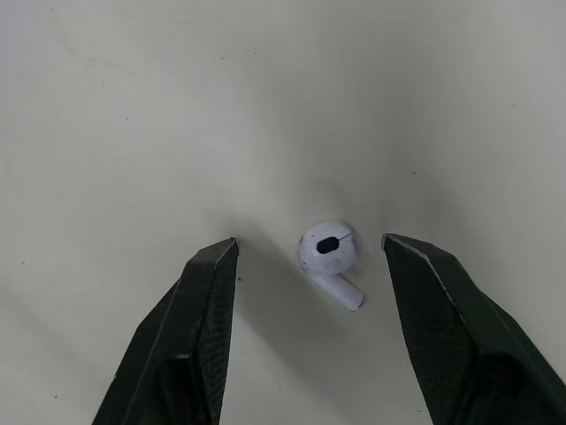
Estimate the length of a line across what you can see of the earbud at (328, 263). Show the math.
Actual size ≈ 2.4 cm
Edges: (323, 222), (333, 297)
Apparent size = √((333 − 323)² + (297 − 222)²) = 76 px
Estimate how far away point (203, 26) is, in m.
0.087
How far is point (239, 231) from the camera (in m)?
0.102
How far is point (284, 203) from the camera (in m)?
0.101
